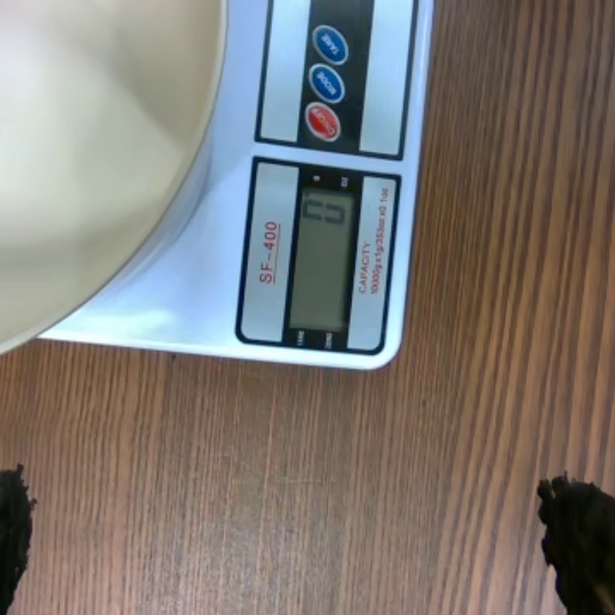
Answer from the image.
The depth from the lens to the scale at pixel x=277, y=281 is 0.20 m.
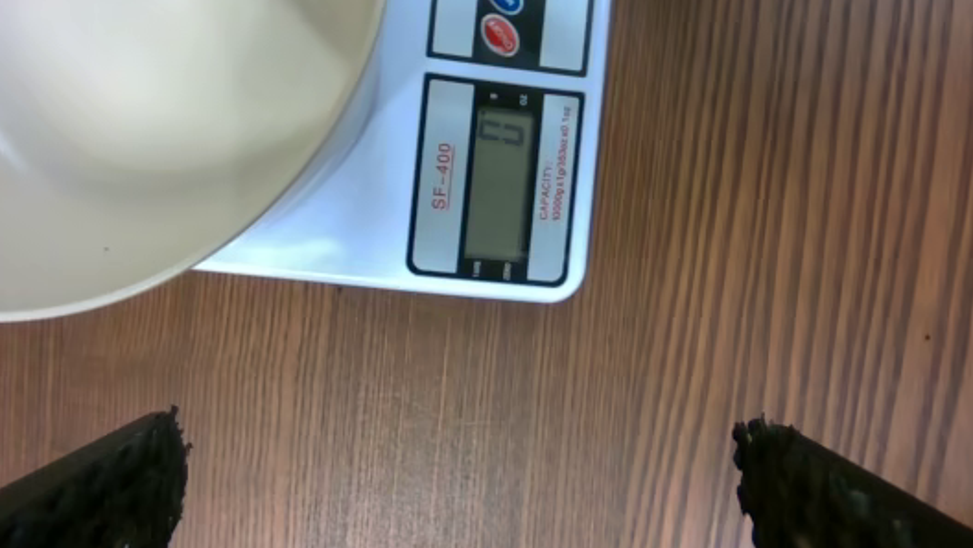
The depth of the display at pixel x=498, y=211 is 0.20 m.
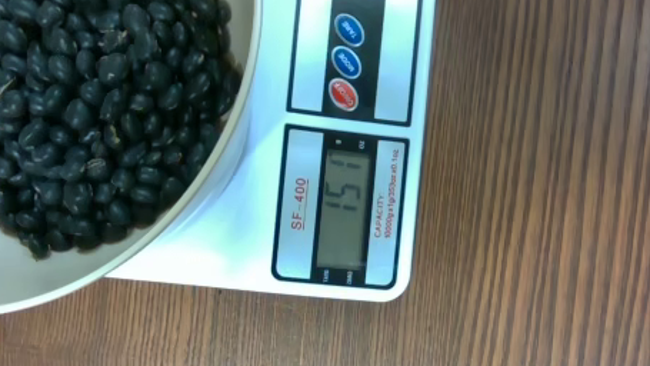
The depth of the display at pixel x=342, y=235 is 0.20 m.
